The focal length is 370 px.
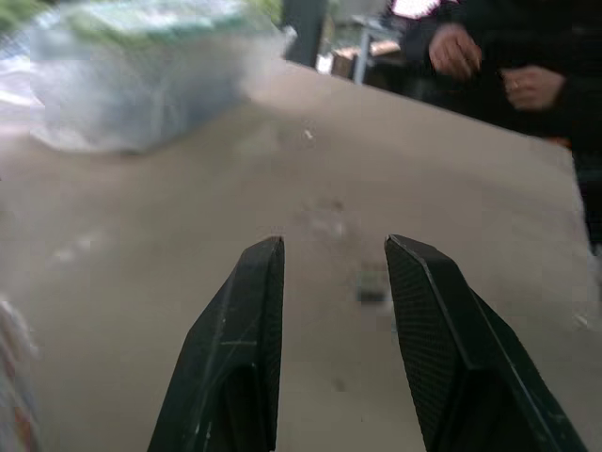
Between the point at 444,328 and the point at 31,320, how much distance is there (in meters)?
0.267

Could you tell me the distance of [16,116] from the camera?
0.372 meters

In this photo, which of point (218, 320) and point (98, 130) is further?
point (98, 130)

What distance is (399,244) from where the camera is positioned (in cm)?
9.4

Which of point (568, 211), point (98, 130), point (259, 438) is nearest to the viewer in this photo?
point (259, 438)

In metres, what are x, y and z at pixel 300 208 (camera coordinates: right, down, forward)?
(0.004, -0.021, 0.382)

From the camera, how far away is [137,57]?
350mm

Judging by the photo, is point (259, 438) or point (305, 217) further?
point (305, 217)

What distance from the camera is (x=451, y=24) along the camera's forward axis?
830 millimetres

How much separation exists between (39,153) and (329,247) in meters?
0.313

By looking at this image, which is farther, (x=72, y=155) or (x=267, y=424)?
(x=72, y=155)

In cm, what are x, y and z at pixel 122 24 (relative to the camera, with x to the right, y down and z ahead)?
(-15.8, -18.7, 33.8)

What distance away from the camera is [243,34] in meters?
0.445

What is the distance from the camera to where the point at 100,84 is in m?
0.358

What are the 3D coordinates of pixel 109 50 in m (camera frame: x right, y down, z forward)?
(-0.173, -0.166, 0.344)

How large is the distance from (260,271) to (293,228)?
10.99 inches

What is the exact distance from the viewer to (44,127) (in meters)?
0.351

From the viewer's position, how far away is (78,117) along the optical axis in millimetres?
344

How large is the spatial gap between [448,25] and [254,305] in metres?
0.956

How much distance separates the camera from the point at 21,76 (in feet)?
1.239

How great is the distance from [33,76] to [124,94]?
0.323ft

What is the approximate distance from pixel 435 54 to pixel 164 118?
666 mm

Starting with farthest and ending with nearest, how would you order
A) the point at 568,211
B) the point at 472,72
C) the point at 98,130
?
the point at 472,72 > the point at 568,211 > the point at 98,130
